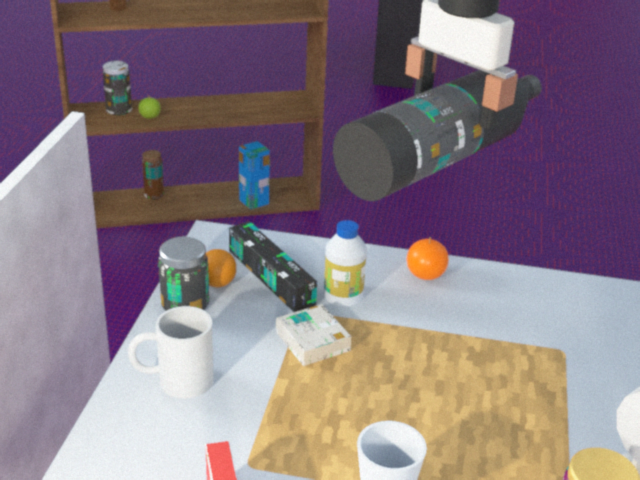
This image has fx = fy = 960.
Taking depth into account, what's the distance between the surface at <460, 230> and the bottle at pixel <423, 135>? 194 centimeters
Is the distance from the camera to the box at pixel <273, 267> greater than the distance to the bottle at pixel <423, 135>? Yep
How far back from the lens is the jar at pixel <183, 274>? 130 centimeters
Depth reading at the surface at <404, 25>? 369 centimeters
